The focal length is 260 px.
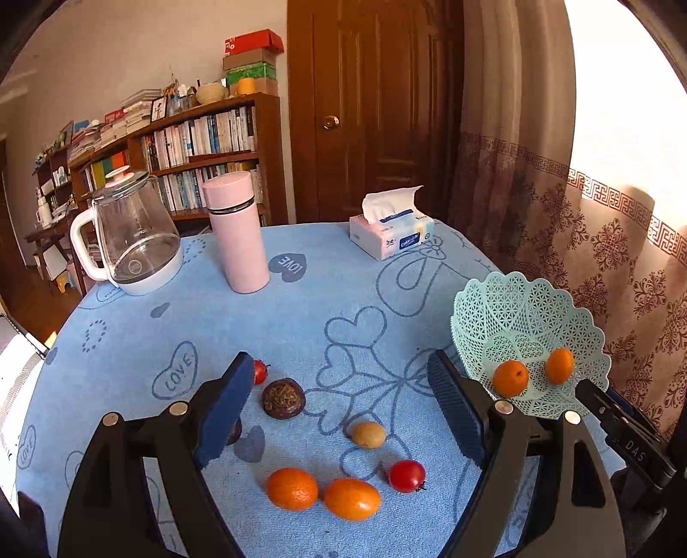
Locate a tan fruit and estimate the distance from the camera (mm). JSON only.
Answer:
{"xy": [368, 434], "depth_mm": 189}

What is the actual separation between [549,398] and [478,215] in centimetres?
81.2

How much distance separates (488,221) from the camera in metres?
0.83

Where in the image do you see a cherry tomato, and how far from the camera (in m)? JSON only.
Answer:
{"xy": [407, 475], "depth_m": 0.155}

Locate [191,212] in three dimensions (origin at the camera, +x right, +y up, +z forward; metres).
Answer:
(-0.779, 0.368, 1.183)

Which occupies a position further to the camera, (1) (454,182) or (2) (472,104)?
(1) (454,182)

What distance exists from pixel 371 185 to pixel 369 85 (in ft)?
1.66

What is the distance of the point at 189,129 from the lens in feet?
3.14

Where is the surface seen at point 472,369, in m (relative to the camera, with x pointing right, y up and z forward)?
(0.139, -0.092, 0.244)

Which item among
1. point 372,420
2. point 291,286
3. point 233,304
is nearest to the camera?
point 372,420

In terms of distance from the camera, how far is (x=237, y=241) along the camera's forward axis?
0.32 metres

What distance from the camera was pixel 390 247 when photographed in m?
0.41

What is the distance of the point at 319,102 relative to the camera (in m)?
1.02

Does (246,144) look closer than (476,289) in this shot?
No

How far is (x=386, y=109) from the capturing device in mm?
1014

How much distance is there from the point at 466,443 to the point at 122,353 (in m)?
0.38

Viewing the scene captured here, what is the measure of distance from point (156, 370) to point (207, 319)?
3.91 inches

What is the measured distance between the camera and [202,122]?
0.94m

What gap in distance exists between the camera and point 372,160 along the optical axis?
1165mm
